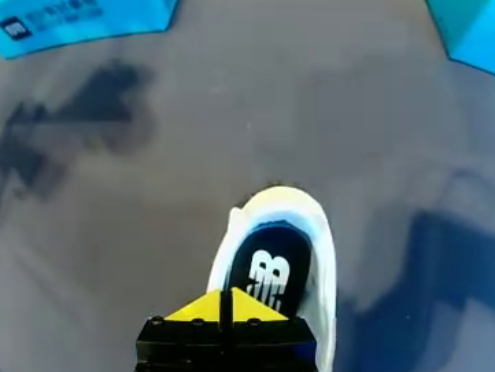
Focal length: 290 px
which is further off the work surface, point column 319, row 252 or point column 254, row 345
point column 254, row 345
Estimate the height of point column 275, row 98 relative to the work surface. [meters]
0.000 m
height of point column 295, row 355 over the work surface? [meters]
0.200 m
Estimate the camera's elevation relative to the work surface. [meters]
0.282 m
